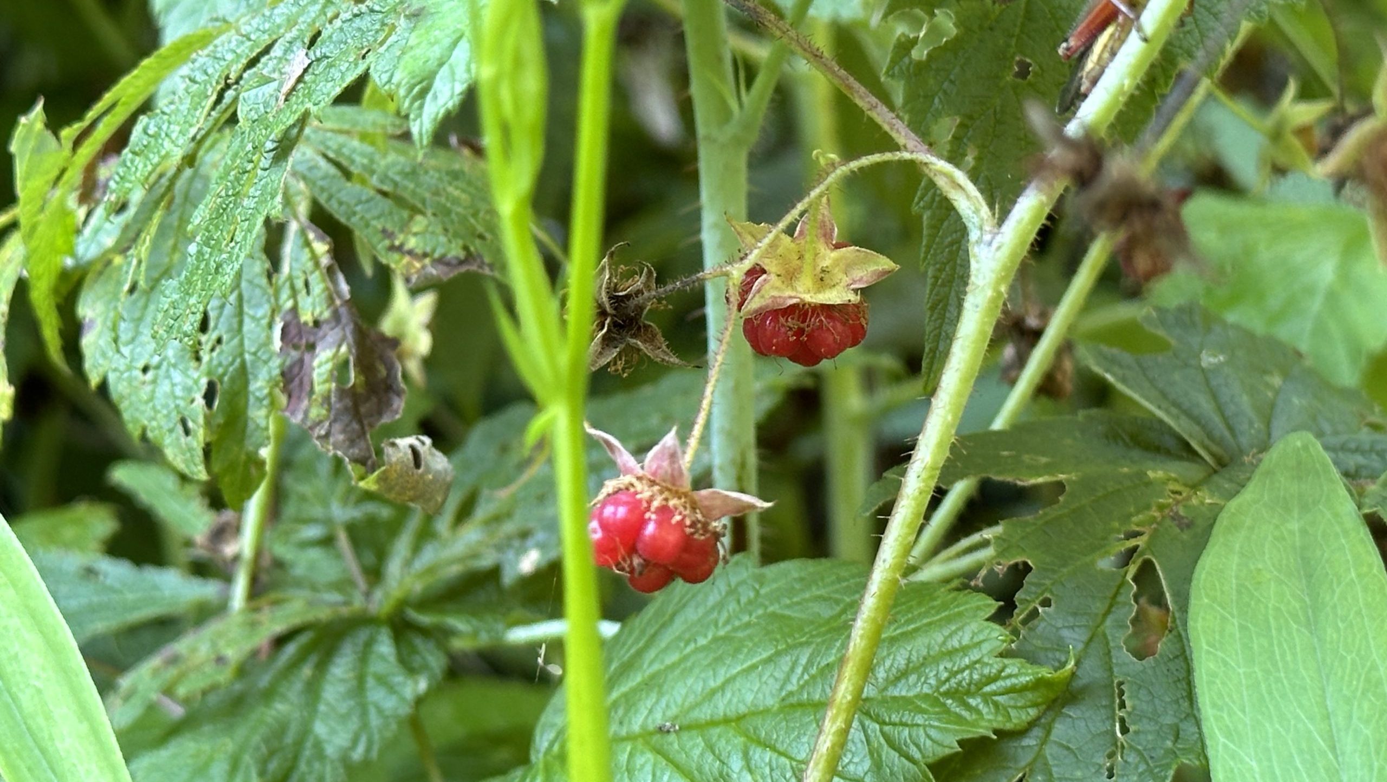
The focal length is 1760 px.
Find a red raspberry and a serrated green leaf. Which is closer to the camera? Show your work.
Red raspberry: at (803, 328), depth ~ 17.2 cm
Serrated green leaf: at (134, 343), depth ~ 19.9 cm
Comparison: 17.2 < 19.9
Closer to the camera: red raspberry
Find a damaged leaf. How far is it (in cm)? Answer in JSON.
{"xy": [336, 361], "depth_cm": 20.2}
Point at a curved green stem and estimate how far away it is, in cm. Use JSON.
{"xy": [257, 517], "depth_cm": 25.1}
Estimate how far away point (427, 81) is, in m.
0.16
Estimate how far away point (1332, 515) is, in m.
0.16
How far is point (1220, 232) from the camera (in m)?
0.32
